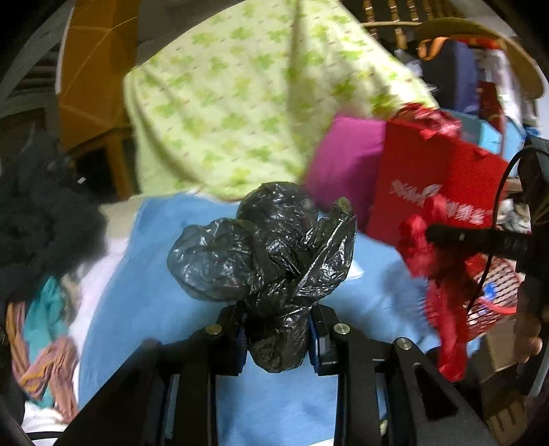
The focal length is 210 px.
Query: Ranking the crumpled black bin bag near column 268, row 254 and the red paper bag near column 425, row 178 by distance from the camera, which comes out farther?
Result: The red paper bag, by depth.
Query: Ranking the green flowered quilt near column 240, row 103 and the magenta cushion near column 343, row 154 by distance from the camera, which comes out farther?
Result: The green flowered quilt, by depth.
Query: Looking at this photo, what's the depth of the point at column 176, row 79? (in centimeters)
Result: The depth is 78.5cm.
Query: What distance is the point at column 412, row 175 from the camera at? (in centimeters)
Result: 37.8cm.
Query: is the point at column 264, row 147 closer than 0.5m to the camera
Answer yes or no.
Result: no
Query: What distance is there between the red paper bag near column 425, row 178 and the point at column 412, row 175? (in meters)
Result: Close to 0.033m.
